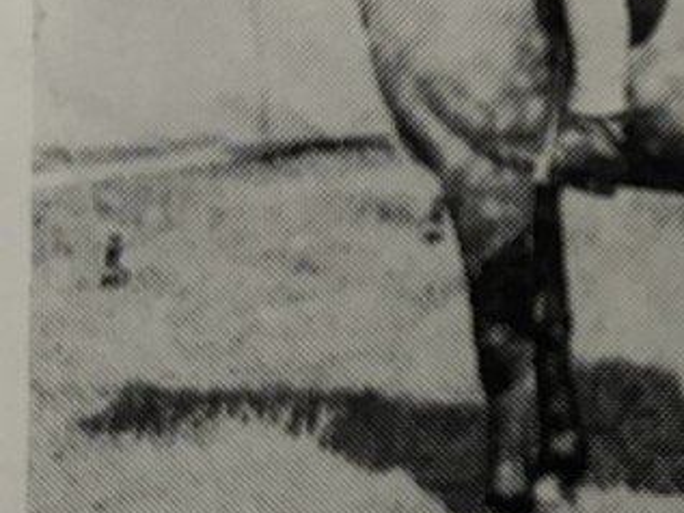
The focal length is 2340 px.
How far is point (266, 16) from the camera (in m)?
4.146
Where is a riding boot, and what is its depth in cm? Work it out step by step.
Position in the image: (590, 151)
Edges: (583, 188), (596, 117)
Size in the image = sqrt((596 - 583)^2 + (188 - 117)^2) = 72 px
True size ≈ 12.8 cm
Distance from the camera = focal length * true size / size in the image = 2340 * 12.8 / 72 = 416.0 cm
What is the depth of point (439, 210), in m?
4.139
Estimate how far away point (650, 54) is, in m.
4.141
